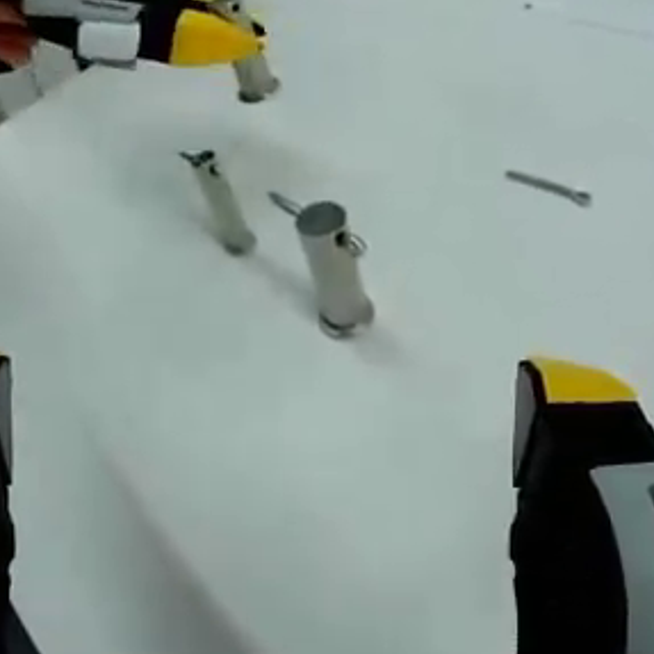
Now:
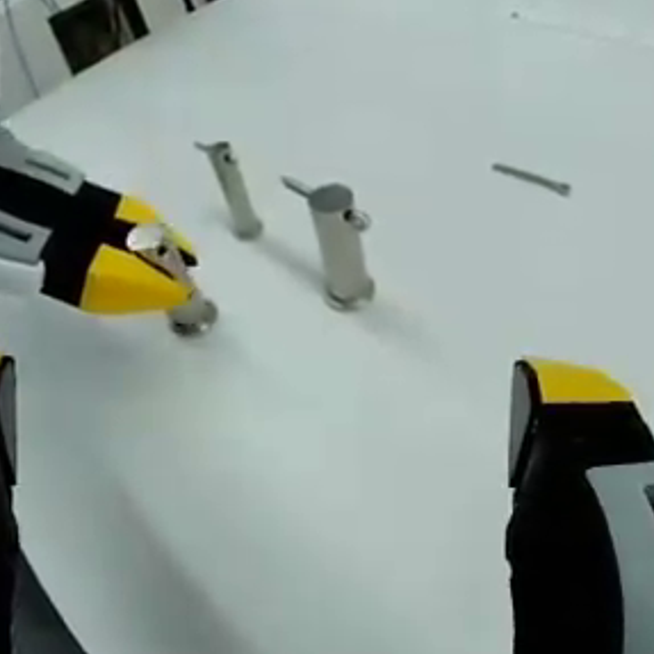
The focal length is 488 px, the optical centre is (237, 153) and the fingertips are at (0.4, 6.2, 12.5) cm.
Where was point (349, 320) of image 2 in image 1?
[346, 347]
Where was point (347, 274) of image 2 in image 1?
[342, 300]
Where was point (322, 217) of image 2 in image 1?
[311, 240]
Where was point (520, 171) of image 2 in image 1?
[535, 178]
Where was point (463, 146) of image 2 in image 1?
[472, 152]
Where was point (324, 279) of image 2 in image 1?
[318, 304]
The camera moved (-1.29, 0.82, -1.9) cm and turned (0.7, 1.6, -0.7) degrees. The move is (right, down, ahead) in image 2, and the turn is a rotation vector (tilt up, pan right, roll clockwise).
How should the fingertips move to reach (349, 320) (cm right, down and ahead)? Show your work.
In image 1: (346, 347)
Lens distortion: too large to triangulate
Estimated depth ≈ 21.8 cm
Right of the camera ≈ 5.3 cm
Down from the camera ≈ 7.9 cm
From the fingertips = (right, down, depth) − fingertips = (5.3, 7.9, 21.8) − (0.4, 6.2, 12.5) = (4.9, 1.7, 9.3) cm
Would the fingertips close on that exact spot? no
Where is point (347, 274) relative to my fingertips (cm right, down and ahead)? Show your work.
In image 1: (342, 300)
Lens distortion: small
Without the rotation = (342, 300) rotated by (-0.7, -1.6, 0.7) degrees = (326, 307)
Parallax in y = 307 − 274 = 33 px
Pixels from centre = 307 − 153 = 154 px
Depth = (focal length × move down − pixels from centre × move ahead) ÷ parallax = (488 × 0.82 − 154 × (-1.9)) ÷ 33 = (400.16 − (-292.6)) ÷ 33 = 692.76 ÷ 33 = 21.0 cm
Right of the camera ≈ 4.9 cm
Down from the camera ≈ 5.4 cm
From the fingertips = (right, down, depth) − fingertips = (4.9, 5.4, 21.0) − (0.4, 6.2, 12.5) = (4.5, -0.8, 8.5) cm
Would the fingertips close on that exact spot? no
